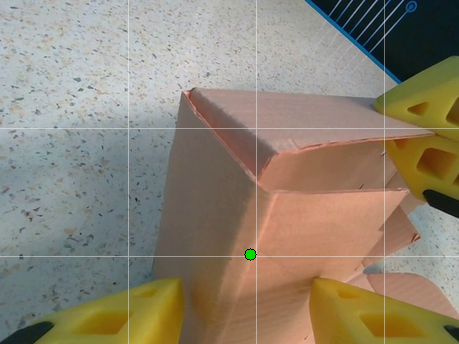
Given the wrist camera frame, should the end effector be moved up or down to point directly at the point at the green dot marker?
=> Up
